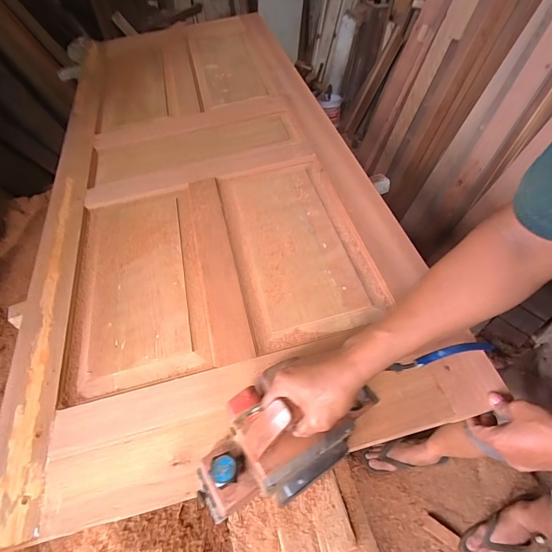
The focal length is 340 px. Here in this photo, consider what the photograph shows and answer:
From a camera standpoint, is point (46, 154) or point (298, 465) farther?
point (46, 154)

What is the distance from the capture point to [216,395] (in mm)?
572

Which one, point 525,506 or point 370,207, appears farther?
point 525,506

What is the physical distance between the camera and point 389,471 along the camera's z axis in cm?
108.0

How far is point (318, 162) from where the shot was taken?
0.930 m

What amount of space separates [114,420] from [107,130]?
3.192 ft

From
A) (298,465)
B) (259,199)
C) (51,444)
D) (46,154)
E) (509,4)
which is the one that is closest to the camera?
(298,465)

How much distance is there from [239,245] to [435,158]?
119.1cm

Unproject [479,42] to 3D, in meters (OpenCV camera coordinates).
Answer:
(0.709, -0.814, 1.195)

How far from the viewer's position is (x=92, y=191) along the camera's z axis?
0.941 meters

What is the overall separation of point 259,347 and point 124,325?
27.7 centimetres

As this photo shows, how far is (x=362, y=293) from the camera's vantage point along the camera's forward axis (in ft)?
2.190

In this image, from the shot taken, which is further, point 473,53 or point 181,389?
point 473,53

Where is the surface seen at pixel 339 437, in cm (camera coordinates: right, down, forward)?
(8.7, 21.8, 45.5)

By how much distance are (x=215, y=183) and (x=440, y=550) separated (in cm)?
122.4

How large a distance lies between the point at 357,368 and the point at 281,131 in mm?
875

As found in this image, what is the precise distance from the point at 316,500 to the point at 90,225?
790 mm

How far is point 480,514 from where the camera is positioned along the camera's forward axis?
39.96 inches

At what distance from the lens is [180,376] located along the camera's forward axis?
0.609 metres

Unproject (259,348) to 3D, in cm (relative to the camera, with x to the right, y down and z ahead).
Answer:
(-2.9, 13.1, 61.7)

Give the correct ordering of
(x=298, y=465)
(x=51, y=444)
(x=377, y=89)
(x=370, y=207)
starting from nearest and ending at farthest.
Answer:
1. (x=298, y=465)
2. (x=51, y=444)
3. (x=370, y=207)
4. (x=377, y=89)

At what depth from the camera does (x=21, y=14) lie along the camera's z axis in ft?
5.396

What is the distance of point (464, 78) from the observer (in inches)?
50.58
